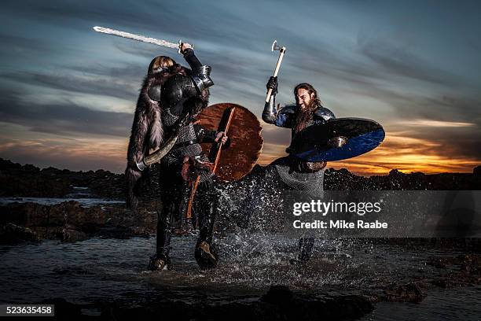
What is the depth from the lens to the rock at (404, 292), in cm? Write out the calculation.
Edge pixels: (383, 292), (425, 292)
Physical span across the view ≈ 36.6 cm
Span in the image = 425 - 383 = 42 px
Focal length ≈ 520 px
Depth = focal length · physical span / span in the image = 520 · 36.6 / 42 = 453.1 cm
